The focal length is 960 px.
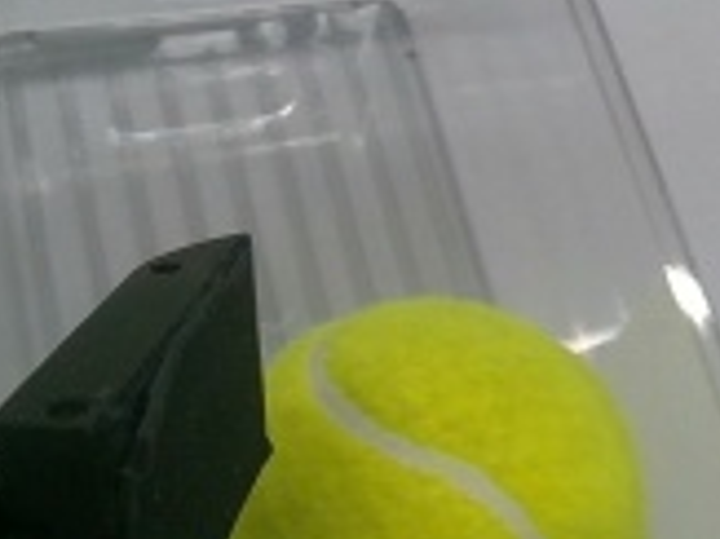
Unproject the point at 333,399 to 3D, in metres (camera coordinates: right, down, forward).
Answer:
(-0.003, 0.018, 0.137)

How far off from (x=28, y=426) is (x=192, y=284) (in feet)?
0.076

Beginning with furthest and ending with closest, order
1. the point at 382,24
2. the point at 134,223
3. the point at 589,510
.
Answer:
the point at 382,24 > the point at 134,223 > the point at 589,510

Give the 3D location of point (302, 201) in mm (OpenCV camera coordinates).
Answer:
(-12, -15, 215)

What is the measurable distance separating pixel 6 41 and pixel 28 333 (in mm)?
67

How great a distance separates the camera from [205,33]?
0.228m

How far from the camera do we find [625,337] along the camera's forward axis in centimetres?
20.9

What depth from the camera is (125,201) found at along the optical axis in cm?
21.1

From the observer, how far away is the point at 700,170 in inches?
8.97

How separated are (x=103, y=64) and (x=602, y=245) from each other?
11.9cm

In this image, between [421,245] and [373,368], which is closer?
[373,368]

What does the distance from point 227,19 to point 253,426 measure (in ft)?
0.500

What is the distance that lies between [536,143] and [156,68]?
0.088m

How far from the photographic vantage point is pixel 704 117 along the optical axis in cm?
23.4

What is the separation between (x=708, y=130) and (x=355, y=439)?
5.71 inches

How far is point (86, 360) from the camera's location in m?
0.079

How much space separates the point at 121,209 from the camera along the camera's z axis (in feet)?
0.690

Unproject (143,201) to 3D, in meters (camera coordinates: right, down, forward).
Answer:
(-0.045, -0.014, 0.211)

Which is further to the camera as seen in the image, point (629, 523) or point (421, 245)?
point (421, 245)

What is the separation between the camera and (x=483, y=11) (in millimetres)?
239

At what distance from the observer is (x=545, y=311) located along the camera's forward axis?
0.210 meters

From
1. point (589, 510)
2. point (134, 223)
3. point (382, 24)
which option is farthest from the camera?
point (382, 24)

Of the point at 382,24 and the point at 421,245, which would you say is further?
the point at 382,24
